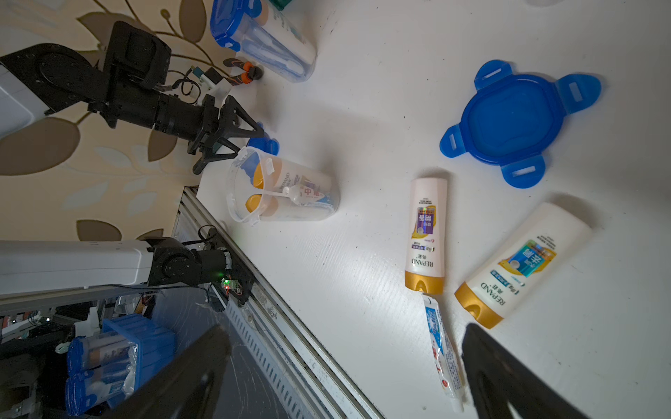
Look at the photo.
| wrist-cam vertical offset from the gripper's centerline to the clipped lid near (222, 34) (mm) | 139 up |
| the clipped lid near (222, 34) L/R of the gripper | left |
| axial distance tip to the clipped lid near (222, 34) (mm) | 315 |
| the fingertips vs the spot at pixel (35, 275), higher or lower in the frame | lower |
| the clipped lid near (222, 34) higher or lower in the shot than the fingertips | higher |
